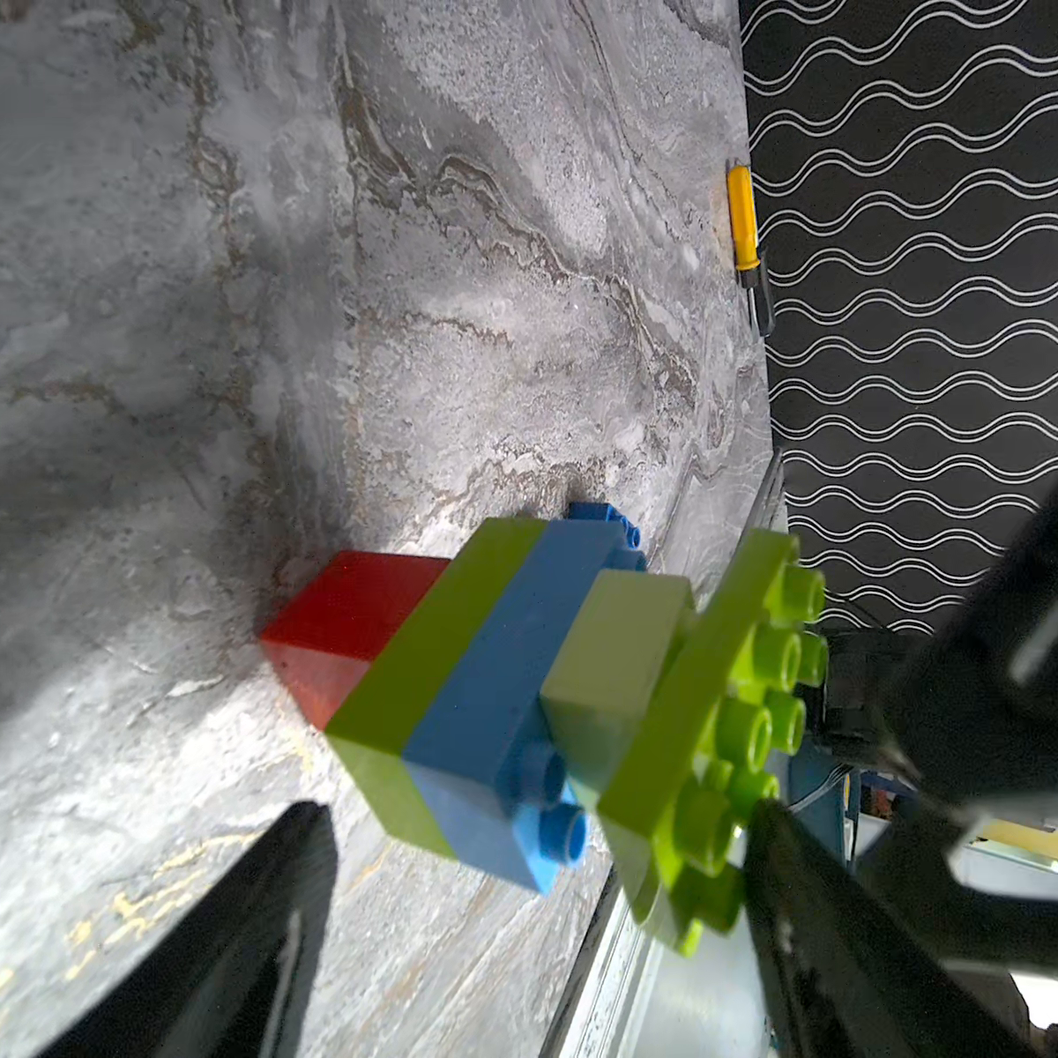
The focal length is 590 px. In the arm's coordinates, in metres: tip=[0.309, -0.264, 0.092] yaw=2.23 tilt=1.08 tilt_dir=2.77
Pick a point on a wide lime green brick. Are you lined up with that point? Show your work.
Wide lime green brick: at (704, 732)
Going straight down, the gripper lands at: (541, 834)
Gap right in the image: about 0.003 m
Gap up in the image: about 0.020 m
Image right, in the arm's axes = (cos(yaw), sin(yaw)) = (cos(2.23), sin(2.23)) = (-0.612, 0.790)
Image up, in the arm's axes = (-sin(yaw), cos(yaw)) = (-0.790, -0.612)
Move = gap right * image right + gap up * image up = 0.003 * (-0.612, 0.790) + 0.020 * (-0.790, -0.612) = (-0.018, -0.010) m
Goal = tip + move = (0.309, -0.264) + (-0.018, -0.010) = (0.291, -0.274) m
Distance to move = sqrt((-0.018)^2 + (-0.010)^2) = 0.021 m
Lined up (within 0.02 m)? 0.021 >= 0.02, so no
